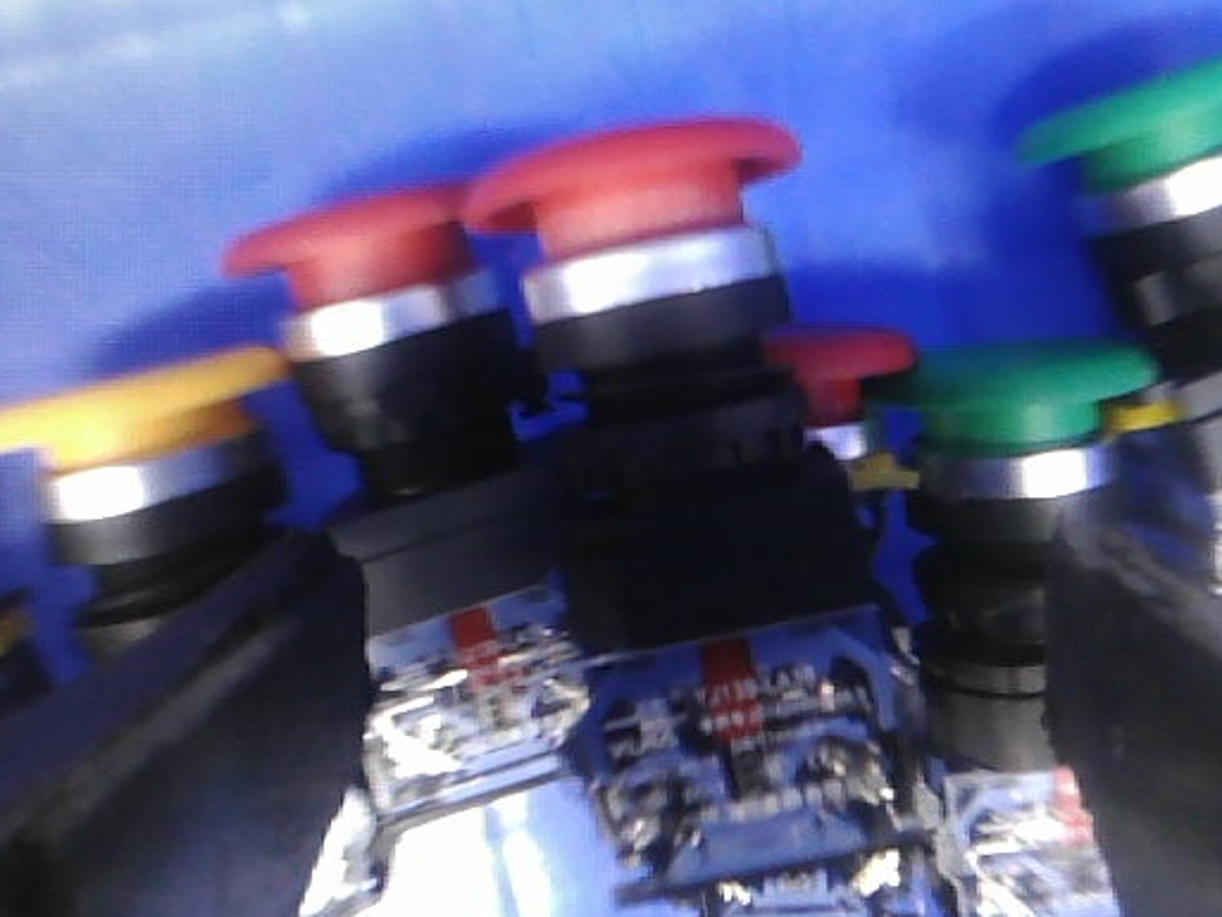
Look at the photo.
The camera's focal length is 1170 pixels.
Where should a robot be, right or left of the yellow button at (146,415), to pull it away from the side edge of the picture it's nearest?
Right.
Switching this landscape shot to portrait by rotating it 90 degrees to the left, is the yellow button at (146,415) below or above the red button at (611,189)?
Below.
